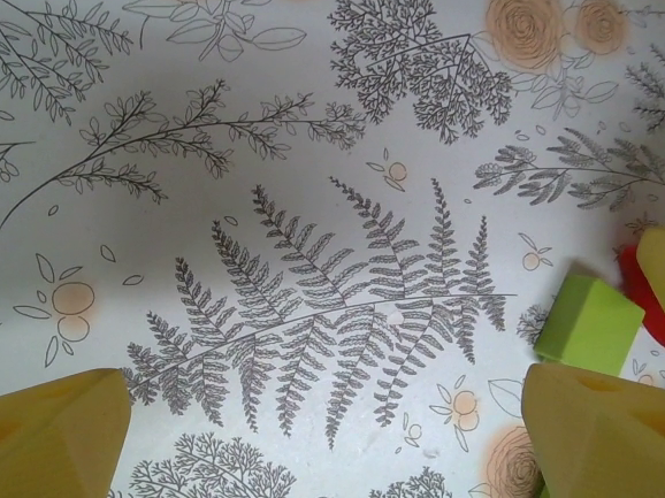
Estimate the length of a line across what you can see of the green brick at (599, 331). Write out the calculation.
Physical size ≈ 3.5 cm
Edges: (551, 310), (630, 345)
Size in pixels = √((630 − 551)² + (345 − 310)²) = 86 px
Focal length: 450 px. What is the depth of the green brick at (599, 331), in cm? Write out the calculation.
Distance = focal length × physical size / size in pixels = 450 × 3.5 / 86 = 18.3 cm
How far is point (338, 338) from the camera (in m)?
0.17
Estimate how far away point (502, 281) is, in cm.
19.1
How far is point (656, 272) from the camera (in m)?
0.17
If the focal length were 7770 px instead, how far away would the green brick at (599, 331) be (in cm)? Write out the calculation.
Distance = focal length × physical size / size in pixels = 7770 × 3.5 / 86 = 316.2 cm
